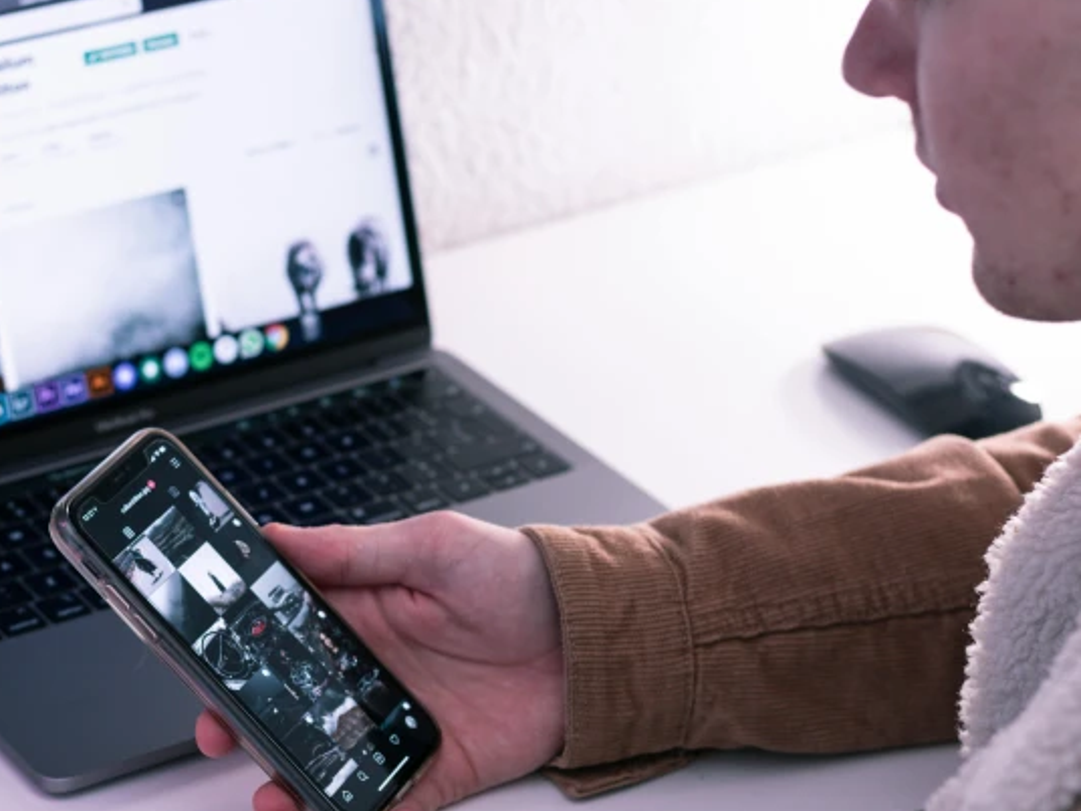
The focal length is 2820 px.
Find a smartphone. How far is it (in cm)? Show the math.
Position in the image: (245, 632)
Opposite edges: (95, 471), (398, 797)
Apparent size = √((398 − 95)² + (797 − 471)²) = 445 px
Physical size ≈ 14.1 cm
Depth = focal length × physical size / apparent size = 2820 × 14.1 / 445 = 89.4 cm
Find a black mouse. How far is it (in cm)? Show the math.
Position in the image: (934, 382)
Opposite edges: (825, 345), (1041, 418)
Apparent size = √((1041 − 825)² + (418 − 345)²) = 228 px
Physical size ≈ 8.7 cm
Depth = focal length × physical size / apparent size = 2820 × 8.7 / 228 = 107.6 cm
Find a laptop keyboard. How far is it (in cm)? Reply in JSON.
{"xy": [251, 456], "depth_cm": 106.7}
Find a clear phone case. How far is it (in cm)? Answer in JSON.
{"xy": [188, 658], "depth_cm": 87.8}
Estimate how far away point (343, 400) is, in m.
1.102
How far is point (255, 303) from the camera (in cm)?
109.6
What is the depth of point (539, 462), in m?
1.055
